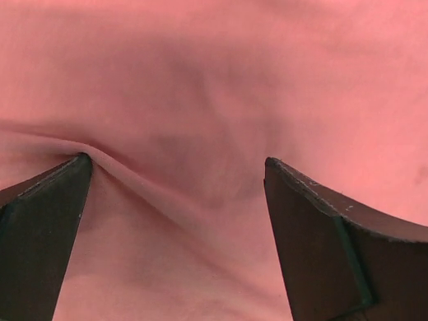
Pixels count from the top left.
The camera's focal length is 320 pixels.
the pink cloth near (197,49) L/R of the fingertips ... right
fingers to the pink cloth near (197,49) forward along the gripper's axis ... 4.8 cm
